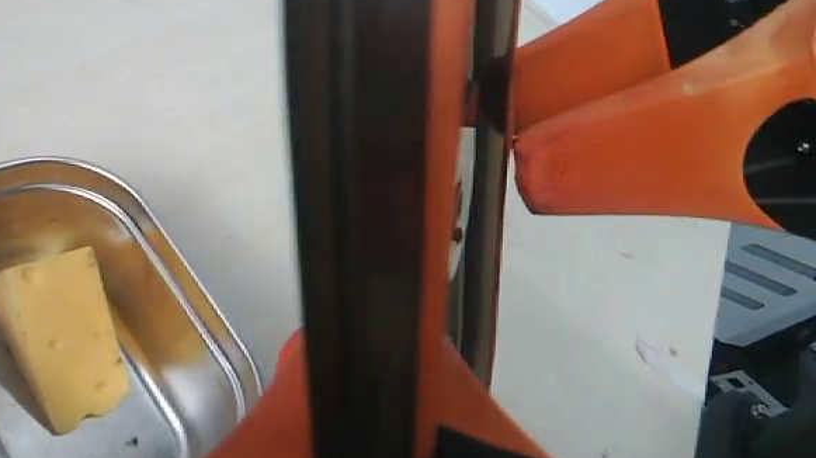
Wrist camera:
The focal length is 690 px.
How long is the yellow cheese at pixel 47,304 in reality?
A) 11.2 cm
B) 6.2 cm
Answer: B
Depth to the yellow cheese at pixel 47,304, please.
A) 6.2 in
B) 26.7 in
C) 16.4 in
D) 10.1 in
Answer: D
